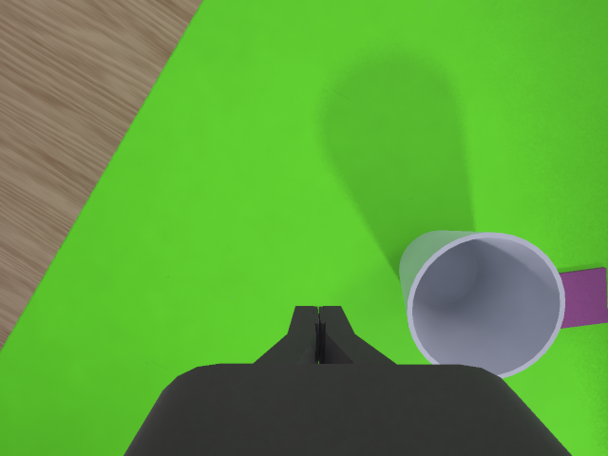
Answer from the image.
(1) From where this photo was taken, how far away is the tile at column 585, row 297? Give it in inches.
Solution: Roughly 12.5 inches from the viewpoint.
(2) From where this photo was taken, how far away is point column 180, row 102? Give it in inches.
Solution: Roughly 12.0 inches from the viewpoint.
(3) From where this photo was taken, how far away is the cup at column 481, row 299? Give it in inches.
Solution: Roughly 11.9 inches from the viewpoint.
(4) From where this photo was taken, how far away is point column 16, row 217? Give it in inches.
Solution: Roughly 38.3 inches from the viewpoint.
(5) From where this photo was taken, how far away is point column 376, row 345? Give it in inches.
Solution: Roughly 13.1 inches from the viewpoint.
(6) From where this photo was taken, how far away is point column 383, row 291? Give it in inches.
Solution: Roughly 12.8 inches from the viewpoint.
